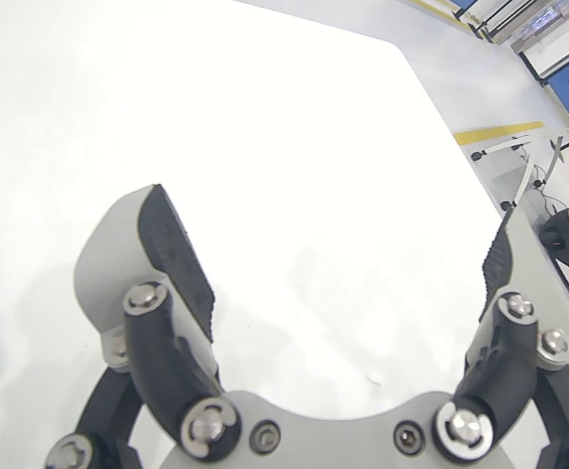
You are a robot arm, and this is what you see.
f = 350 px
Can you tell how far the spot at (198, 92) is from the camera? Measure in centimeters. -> About 32.0 centimeters.
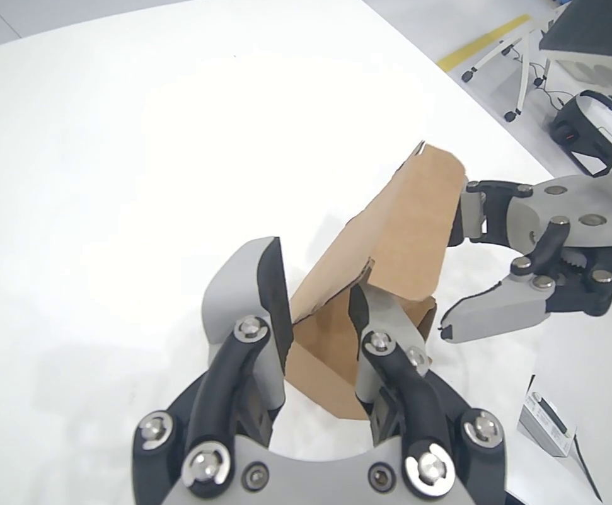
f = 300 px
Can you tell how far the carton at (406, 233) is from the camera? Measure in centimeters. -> About 10.4 centimeters.
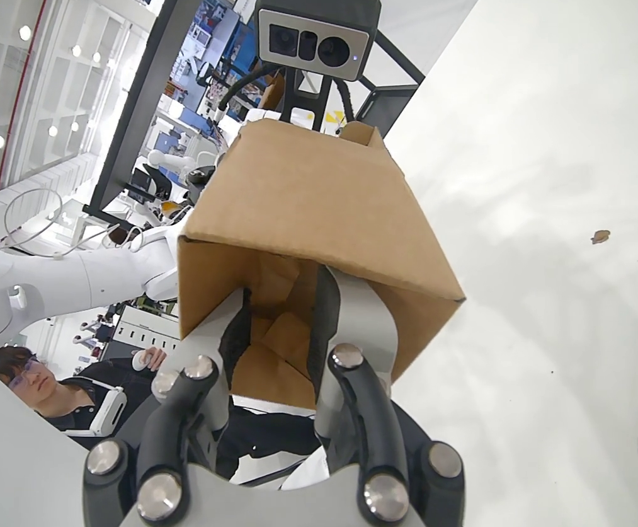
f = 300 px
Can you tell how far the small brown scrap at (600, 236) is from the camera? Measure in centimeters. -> About 25.6 centimeters.
